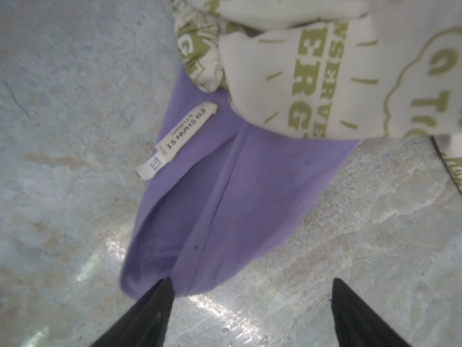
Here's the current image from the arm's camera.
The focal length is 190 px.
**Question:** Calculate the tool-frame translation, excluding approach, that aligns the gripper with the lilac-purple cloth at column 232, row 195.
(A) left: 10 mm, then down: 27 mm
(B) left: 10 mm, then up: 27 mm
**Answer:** (B) left: 10 mm, then up: 27 mm

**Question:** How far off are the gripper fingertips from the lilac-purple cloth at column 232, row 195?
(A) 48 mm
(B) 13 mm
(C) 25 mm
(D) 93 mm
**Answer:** (A) 48 mm

